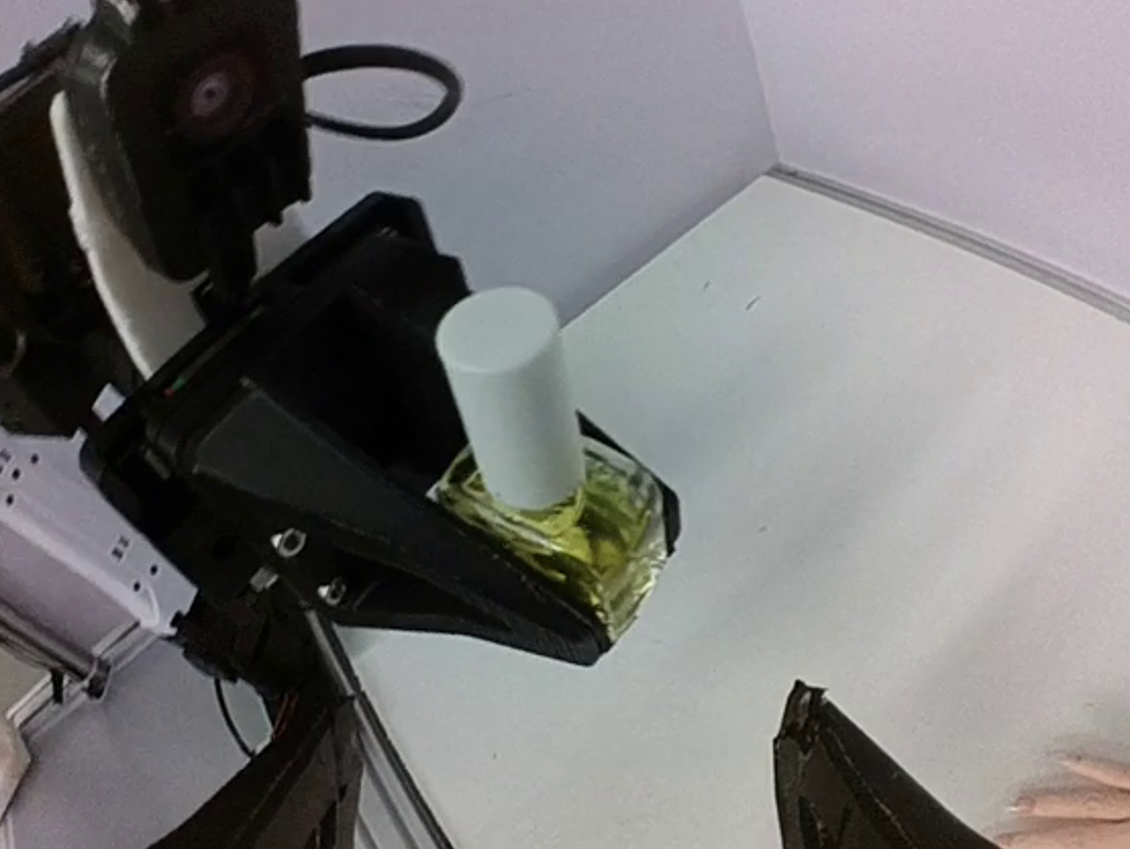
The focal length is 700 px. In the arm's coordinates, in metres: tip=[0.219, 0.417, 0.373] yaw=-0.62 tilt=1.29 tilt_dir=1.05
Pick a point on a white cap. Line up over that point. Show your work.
White cap: pixel (510, 388)
Spot straight below the gripper: below the image
Error right in the image ≈ 0.005 m
Error up in the image ≈ 0.028 m
Image right, in the arm's axes = (cos(yaw), sin(yaw)) = (cos(-0.62), sin(-0.62)) = (0.814, -0.581)
Image up, in the arm's axes = (-sin(yaw), cos(yaw)) = (0.581, 0.814)
Move = error right × image right + error up × image up = 0.005 × (0.814, -0.581) + 0.028 × (0.581, 0.814) = (0.020, 0.020) m
New position = tip + move = (0.219, 0.417) + (0.020, 0.020) = (0.239, 0.437) m
Length of the move = √(0.020² + 0.020²) = 0.028 m
Lined up already (within 0.02 m)? 0.028 ≥ 0.02, so no
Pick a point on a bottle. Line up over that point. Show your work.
Bottle: pixel (570, 525)
Spot straight below the gripper: below the image
Error right in the image ≈ 0.003 m
Error up in the image ≈ 0.029 m
Image right, in the arm's axes = (cos(yaw), sin(yaw)) = (cos(-0.62), sin(-0.62)) = (0.814, -0.581)
Image up, in the arm's axes = (-sin(yaw), cos(yaw)) = (0.581, 0.814)
Move = error right × image right + error up × image up = 0.003 × (0.814, -0.581) + 0.029 × (0.581, 0.814) = (0.019, 0.022) m
New position = tip + move = (0.219, 0.417) + (0.019, 0.022) = (0.238, 0.439) m
Length of the move = √(0.019² + 0.022²) = 0.029 m
Lined up already (within 0.02 m)? 0.029 ≥ 0.02, so no
